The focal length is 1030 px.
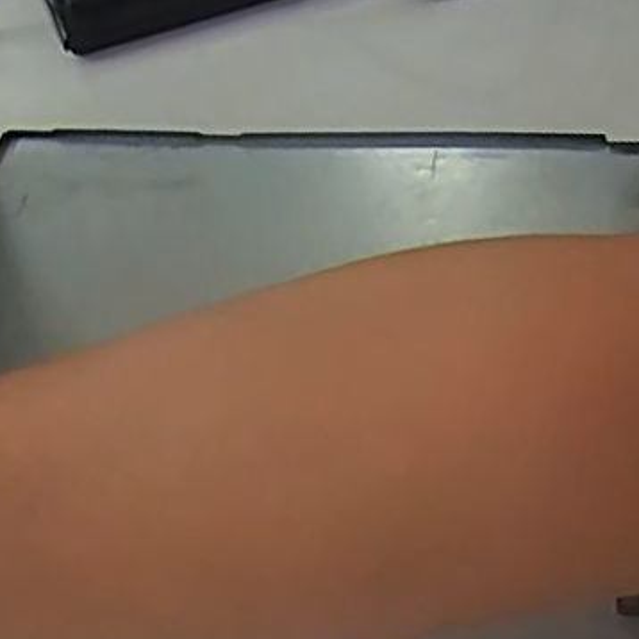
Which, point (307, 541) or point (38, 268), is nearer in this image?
point (307, 541)

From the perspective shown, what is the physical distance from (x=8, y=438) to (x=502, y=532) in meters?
0.088

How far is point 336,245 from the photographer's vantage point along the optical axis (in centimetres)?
38.7

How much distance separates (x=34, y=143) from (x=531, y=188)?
206 millimetres

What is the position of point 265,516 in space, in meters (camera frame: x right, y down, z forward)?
(-0.009, 0.034, 0.183)

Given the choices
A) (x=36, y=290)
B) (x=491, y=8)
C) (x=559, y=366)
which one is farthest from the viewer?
(x=491, y=8)

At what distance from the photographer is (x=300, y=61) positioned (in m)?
0.432

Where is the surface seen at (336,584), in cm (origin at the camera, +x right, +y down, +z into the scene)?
(0.3, 4.7, 18.7)

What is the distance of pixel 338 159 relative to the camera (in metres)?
0.409

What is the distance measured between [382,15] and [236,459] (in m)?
0.331

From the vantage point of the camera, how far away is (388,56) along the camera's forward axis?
444 mm

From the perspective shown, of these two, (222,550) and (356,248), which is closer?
(222,550)

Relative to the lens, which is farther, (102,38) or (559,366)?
(102,38)

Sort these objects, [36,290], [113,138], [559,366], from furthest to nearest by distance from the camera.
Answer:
[113,138] > [36,290] > [559,366]

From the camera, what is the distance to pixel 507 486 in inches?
7.08

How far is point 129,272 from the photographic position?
0.381 metres

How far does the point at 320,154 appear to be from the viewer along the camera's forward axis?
1.349 feet

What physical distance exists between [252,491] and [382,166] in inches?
9.50

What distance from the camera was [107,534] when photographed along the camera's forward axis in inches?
7.35

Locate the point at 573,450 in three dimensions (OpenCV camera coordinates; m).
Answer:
(0.044, 0.023, 0.177)

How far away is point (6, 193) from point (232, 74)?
10.7 cm

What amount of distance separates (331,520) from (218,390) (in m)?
0.030

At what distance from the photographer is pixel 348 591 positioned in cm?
18.8
